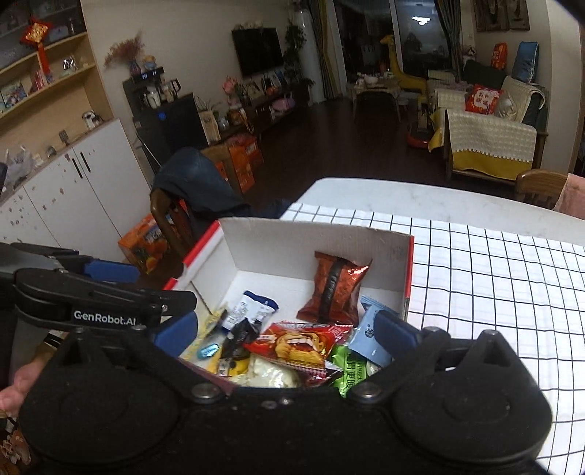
viewer distance to the spot at pixel (230, 105): 281 cm
viewer distance to the spot at pixel (249, 99): 290 cm
viewer distance to the spot at pixel (103, 64): 136 cm
viewer distance to the spot at pixel (472, 245): 40 cm
viewer distance to the spot at pixel (306, 29): 334 cm
